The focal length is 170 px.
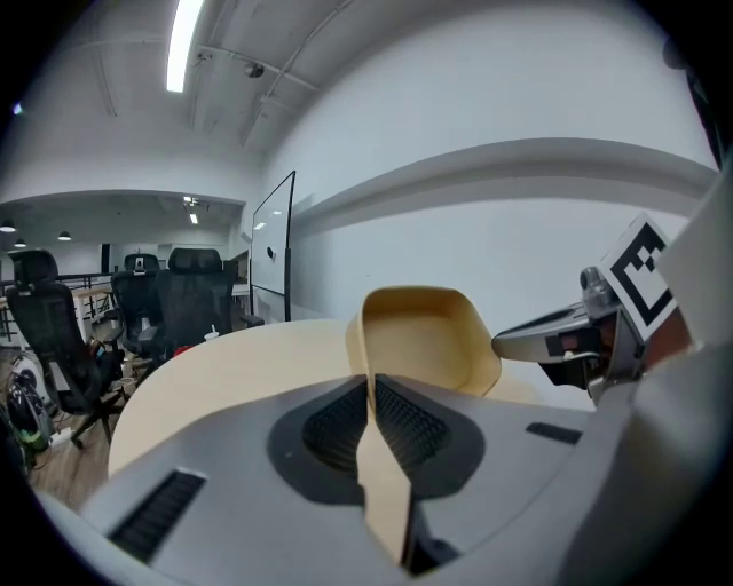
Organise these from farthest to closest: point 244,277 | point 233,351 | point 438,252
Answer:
point 244,277 → point 438,252 → point 233,351

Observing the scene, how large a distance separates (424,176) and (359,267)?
2.067ft

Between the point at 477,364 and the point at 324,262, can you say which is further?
the point at 324,262

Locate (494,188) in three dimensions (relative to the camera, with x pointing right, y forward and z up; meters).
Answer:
(0.519, 0.543, 0.426)

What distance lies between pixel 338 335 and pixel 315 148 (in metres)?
1.488

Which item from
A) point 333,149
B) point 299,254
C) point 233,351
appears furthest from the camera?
point 299,254

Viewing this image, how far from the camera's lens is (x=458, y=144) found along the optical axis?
0.484 meters

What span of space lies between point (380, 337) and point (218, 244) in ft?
23.882

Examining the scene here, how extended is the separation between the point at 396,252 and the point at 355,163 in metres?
0.578

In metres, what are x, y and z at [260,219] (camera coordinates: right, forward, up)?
(-1.119, 1.573, 0.778)

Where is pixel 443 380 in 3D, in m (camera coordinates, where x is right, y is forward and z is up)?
(0.079, 0.157, -0.090)

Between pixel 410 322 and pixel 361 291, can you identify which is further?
pixel 361 291

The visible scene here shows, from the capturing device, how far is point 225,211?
413.8cm

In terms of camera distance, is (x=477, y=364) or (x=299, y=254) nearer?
(x=477, y=364)

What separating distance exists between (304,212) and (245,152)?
232.1 cm

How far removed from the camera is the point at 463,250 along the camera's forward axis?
0.662 meters

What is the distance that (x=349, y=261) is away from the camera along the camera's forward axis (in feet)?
3.732

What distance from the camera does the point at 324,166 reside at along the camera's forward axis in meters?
1.056

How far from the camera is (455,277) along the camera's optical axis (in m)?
0.692

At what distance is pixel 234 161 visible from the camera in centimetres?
192.0

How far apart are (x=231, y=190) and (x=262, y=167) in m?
0.671

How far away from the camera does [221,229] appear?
16.062 feet

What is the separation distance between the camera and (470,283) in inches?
25.61
